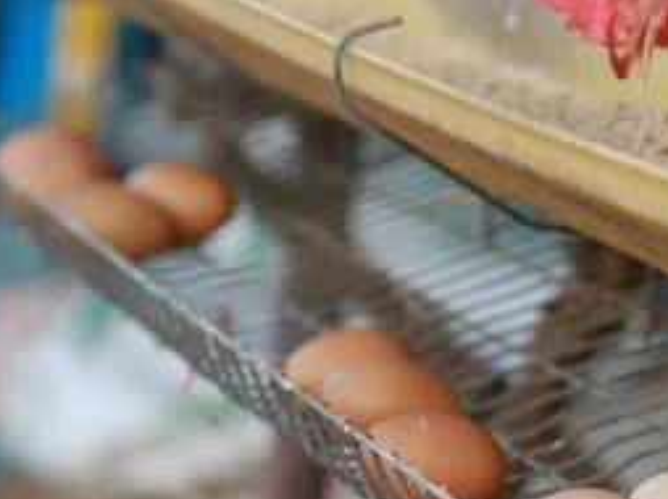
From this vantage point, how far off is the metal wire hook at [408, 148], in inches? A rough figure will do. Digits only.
47

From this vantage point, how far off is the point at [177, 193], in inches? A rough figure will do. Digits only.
59

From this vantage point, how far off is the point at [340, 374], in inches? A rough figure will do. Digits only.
46

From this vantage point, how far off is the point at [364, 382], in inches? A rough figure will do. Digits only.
46

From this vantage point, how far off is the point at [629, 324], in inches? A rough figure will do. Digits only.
53

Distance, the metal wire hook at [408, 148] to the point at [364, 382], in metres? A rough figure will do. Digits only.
0.10

